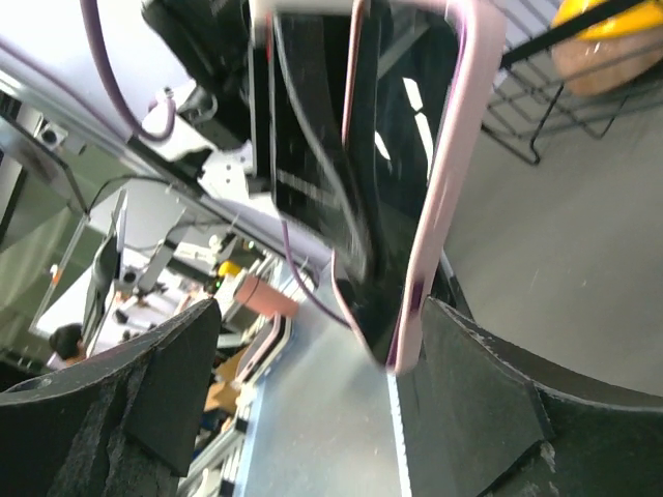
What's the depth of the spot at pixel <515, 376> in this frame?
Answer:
~3.2 in
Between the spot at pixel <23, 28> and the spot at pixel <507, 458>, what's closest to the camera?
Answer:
the spot at pixel <507, 458>
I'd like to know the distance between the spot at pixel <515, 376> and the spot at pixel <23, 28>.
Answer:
~36.0 in
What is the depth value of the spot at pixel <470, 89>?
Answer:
~4.3 in
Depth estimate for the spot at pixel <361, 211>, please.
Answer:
~6.9 in
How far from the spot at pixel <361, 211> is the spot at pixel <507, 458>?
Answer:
~4.5 in
